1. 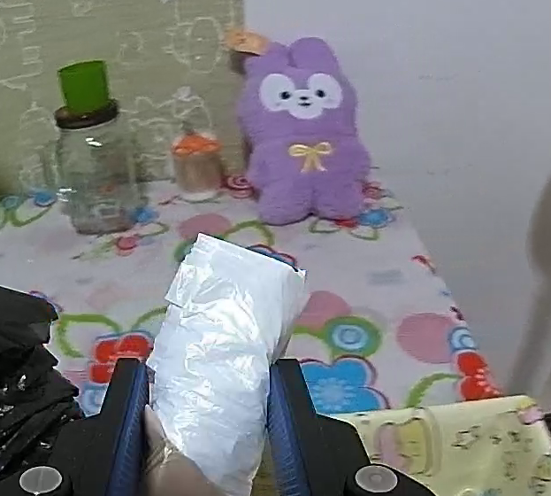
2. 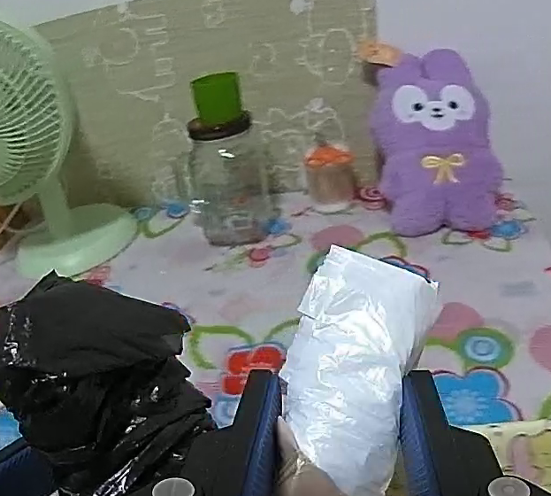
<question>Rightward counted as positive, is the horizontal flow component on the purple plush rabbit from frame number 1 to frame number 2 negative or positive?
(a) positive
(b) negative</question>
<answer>(a)</answer>
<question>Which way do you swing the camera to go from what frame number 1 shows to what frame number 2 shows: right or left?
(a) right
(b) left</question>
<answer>(b)</answer>
